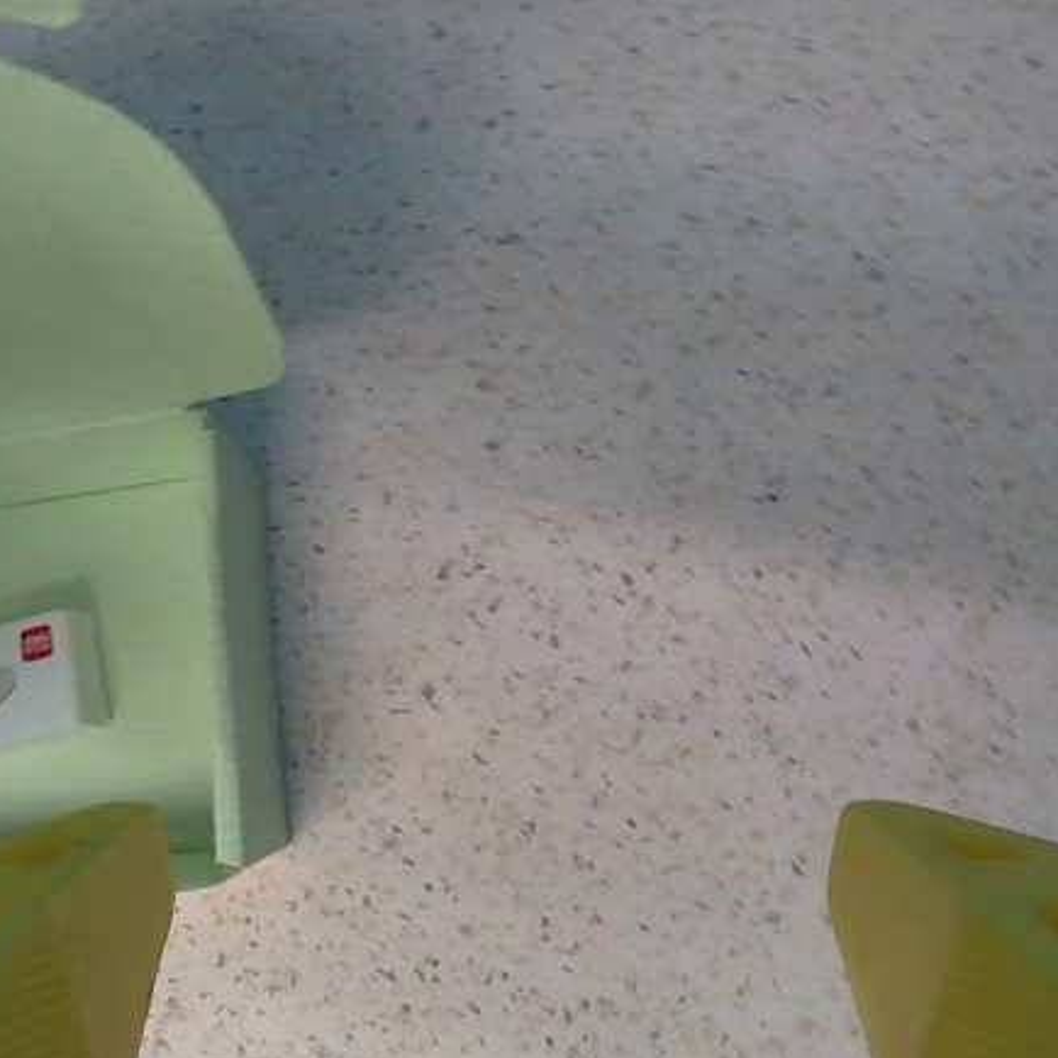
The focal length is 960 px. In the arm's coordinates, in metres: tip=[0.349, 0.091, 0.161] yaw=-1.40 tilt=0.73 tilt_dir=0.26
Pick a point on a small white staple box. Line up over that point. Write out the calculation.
Small white staple box: pixel (10, 681)
Where the gripper would land: (548, 791)
Offset right in the image ≈ -0.134 m
Offset up in the image ≈ 0.027 m
Image right, in the arm's axes = (cos(yaw), sin(yaw)) = (cos(-1.40), sin(-1.40)) = (0.170, -0.985)
Image up, in the arm's axes = (-sin(yaw), cos(yaw)) = (0.985, 0.170)
Move = offset right × image right + offset up × image up = -0.134 × (0.170, -0.985) + 0.027 × (0.985, 0.170) = (0.004, 0.137) m
Target = tip + move = (0.349, 0.091) + (0.004, 0.137) = (0.353, 0.228) m
Length of the move = √(0.004² + 0.137²) = 0.137 m
Lined up before moving (within 0.02 m)? 0.137 ≥ 0.02, so no
